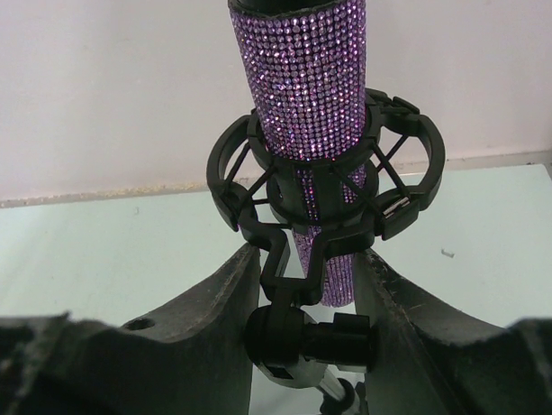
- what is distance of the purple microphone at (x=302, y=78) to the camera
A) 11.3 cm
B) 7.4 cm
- A
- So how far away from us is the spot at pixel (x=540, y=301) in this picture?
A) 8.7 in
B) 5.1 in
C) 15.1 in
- C
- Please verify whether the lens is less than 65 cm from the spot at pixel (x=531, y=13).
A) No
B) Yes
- B
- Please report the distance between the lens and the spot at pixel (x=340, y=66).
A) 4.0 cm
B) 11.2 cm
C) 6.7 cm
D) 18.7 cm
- B
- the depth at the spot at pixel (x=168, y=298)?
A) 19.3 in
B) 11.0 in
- A
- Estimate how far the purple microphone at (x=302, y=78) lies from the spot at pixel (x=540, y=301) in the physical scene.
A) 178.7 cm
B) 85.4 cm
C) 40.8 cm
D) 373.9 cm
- C
